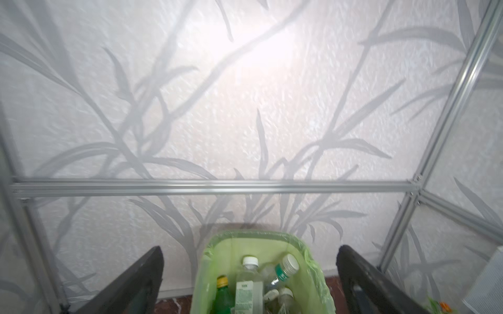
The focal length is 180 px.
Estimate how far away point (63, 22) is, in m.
0.340
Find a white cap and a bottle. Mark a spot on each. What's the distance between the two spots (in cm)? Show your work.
White cap: pixel (290, 264), depth ≈ 43.4 cm
Bottle: pixel (249, 279), depth ≈ 46.4 cm
Gap in the image plane ≈ 11.7 cm
Depth gap = 46.4 - 43.4 = 3.0 cm
Total distance = √(gap in the image plane² + depth gap²) = √(11.7² + 3.0²) = 12.1 cm
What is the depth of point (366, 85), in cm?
51.2
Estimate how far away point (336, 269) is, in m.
0.745
